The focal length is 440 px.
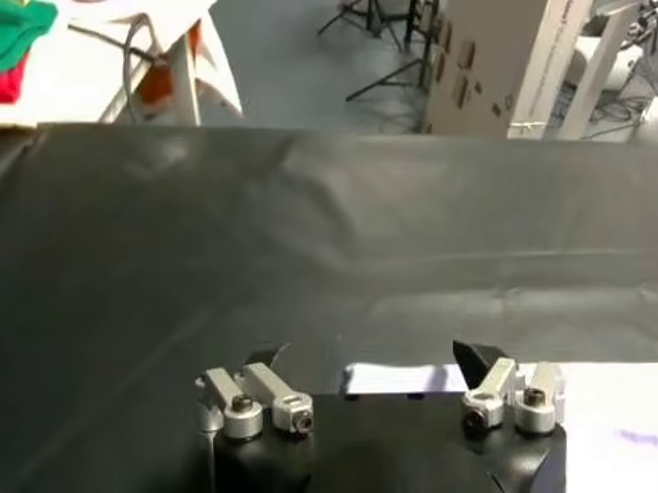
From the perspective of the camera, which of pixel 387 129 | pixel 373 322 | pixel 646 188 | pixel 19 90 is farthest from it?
pixel 387 129

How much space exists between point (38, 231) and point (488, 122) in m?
1.242

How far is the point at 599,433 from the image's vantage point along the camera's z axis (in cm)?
20.7

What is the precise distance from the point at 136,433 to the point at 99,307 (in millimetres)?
82

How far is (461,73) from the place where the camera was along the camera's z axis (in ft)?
4.825

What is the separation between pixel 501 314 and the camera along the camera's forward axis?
0.856 feet

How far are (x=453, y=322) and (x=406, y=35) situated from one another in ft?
10.006

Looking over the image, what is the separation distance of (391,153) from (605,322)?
0.692 feet

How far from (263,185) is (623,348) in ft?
0.871

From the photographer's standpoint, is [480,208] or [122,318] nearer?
[122,318]

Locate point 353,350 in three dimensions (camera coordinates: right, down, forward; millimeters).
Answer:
(13, 57, 240)

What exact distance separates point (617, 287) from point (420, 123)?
190.5 cm

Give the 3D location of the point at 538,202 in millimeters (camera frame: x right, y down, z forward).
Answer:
(168, -35, 343)

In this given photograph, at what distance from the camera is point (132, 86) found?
54.8cm

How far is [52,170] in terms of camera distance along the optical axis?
0.345 metres

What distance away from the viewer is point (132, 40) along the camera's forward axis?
1.830ft

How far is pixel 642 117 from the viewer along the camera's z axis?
186.2cm

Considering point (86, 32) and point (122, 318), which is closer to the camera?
point (122, 318)

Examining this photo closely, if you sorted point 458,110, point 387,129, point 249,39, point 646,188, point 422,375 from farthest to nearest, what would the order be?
point 249,39, point 387,129, point 458,110, point 646,188, point 422,375

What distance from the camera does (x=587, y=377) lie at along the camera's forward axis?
0.230 metres

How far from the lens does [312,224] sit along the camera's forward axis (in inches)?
12.33

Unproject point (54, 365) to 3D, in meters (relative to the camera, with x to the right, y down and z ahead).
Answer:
(-0.138, 0.060, 0.229)

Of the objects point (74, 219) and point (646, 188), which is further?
point (646, 188)
